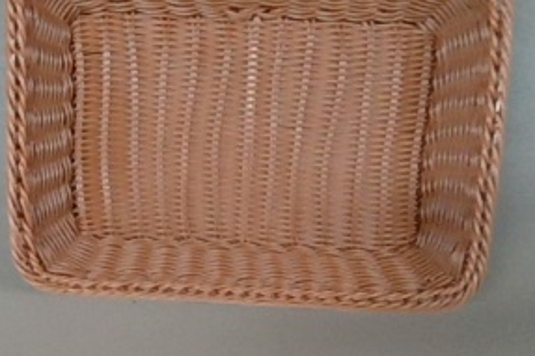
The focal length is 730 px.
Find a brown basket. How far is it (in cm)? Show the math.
Position in the image: (252, 123)
Opposite edges: (10, 113), (502, 135)
Size in the image = sqrt((502 - 10)^2 + (135 - 113)^2) = 492 px
Actual size ≈ 34.2 cm
Depth = focal length * actual size / size in the image = 730 * 34.2 / 492 = 50.7 cm
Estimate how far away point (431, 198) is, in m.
0.55
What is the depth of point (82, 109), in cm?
55.8
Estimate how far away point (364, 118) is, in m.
0.55
